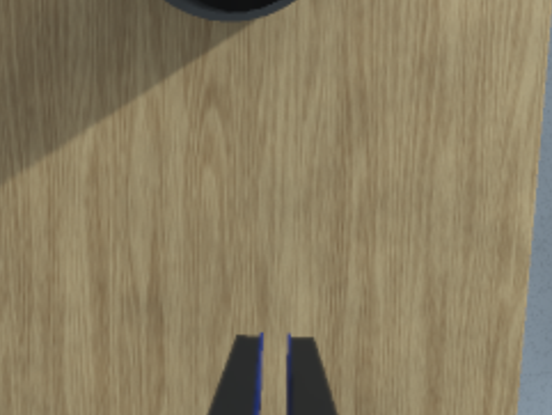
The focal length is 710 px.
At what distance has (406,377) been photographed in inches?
16.09

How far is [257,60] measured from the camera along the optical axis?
358 mm

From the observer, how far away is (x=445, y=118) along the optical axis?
1.211ft

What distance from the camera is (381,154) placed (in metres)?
0.373

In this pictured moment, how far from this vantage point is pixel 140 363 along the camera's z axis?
40.2 cm

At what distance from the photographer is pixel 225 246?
385 millimetres
